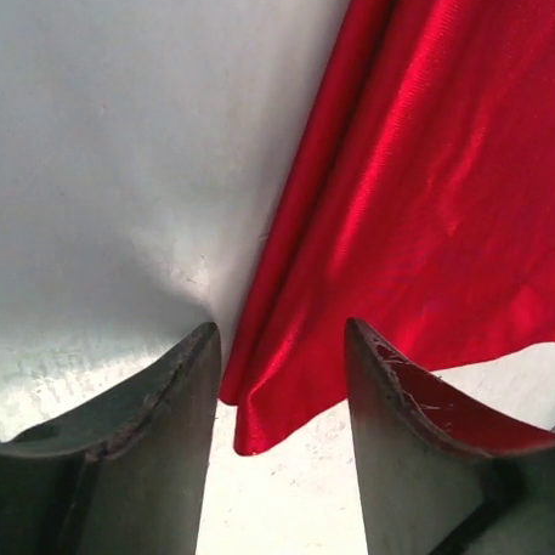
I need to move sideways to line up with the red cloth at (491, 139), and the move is 7.1 centimeters to the right.
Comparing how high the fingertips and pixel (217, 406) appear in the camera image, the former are higher.
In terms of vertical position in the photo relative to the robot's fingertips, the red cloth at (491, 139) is further up.
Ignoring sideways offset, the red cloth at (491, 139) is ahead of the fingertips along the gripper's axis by 5.9 centimeters.
